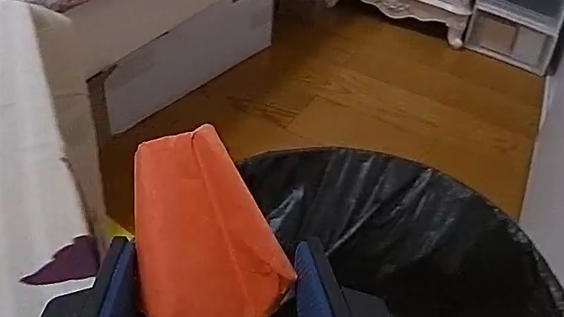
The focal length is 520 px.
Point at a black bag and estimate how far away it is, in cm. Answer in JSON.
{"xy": [427, 222], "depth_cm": 34.0}
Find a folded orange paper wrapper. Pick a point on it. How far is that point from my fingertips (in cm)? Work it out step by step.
Where the fingertips would meet: pixel (222, 267), depth ≈ 12.9 cm
Folded orange paper wrapper: pixel (208, 247), depth ≈ 11.3 cm
Forward = object depth − fingertip depth = 11.3 − 12.9 = -1.6 cm
Right of the fingertips ≈ -0.3 cm
Down from the fingertips ≈ -0.9 cm
Straight-line distance = √(forward² + right² + down²) = √((-1.6)² + (-0.3)² + (-0.9)²) = 1.9 cm
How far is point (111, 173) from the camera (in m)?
1.168
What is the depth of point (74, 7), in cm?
91.2
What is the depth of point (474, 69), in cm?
155.2
